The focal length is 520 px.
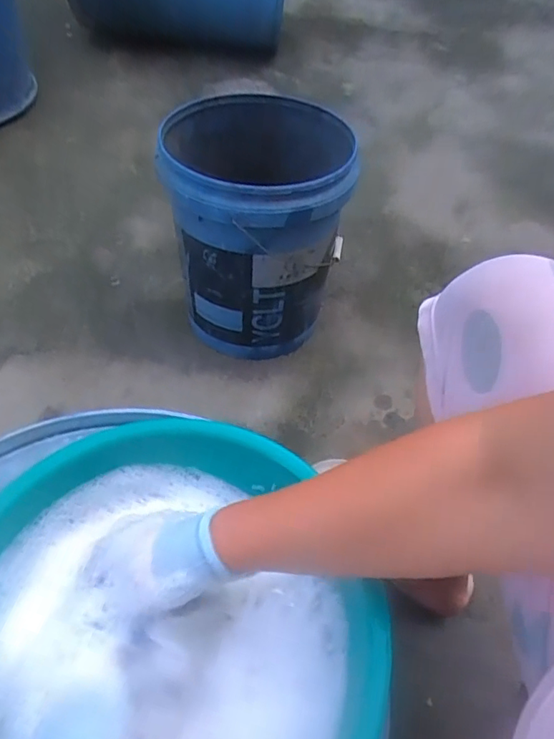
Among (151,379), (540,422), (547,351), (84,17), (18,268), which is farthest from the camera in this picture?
(84,17)

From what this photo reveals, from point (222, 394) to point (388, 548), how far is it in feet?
2.154

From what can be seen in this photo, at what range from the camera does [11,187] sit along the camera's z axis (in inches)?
53.09

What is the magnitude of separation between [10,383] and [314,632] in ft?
2.449

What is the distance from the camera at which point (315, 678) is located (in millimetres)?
443

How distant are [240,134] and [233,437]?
1.956 ft

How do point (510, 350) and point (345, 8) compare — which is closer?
point (510, 350)

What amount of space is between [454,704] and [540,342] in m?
0.506

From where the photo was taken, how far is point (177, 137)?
865 mm

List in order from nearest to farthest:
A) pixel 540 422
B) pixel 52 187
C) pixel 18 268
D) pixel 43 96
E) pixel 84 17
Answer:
pixel 540 422 < pixel 18 268 < pixel 52 187 < pixel 43 96 < pixel 84 17

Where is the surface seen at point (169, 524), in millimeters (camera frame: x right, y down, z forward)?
(-90, 130, 436)

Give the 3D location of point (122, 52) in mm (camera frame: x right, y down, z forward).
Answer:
(-562, -1148, 1886)

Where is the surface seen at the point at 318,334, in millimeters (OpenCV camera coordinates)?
(85, -72, 1061)

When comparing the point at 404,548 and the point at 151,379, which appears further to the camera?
the point at 151,379

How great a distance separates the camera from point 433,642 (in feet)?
2.247

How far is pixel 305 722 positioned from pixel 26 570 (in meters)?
0.273

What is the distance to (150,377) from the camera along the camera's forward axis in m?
1.004

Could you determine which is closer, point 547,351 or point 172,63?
point 547,351

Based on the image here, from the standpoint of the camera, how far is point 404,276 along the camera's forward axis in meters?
1.309

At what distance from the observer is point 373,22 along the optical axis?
215.1 cm

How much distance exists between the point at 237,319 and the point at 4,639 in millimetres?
610

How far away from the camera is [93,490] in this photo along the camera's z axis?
0.504m

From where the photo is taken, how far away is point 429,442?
13.39 inches
